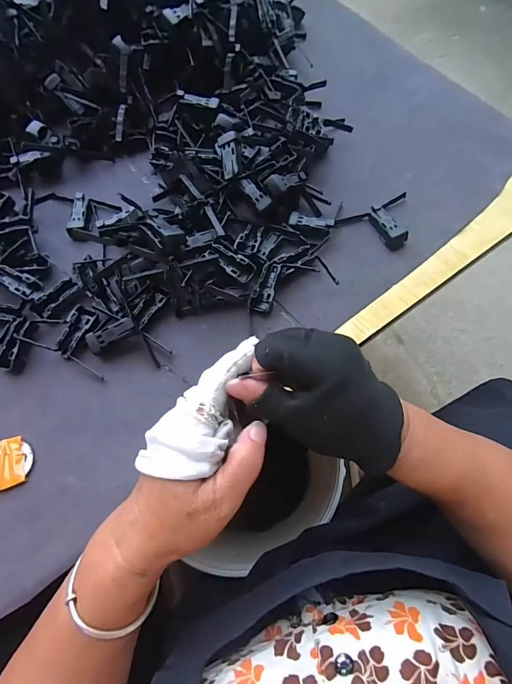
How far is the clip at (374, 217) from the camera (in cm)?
36.3
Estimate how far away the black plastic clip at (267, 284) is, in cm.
33.2
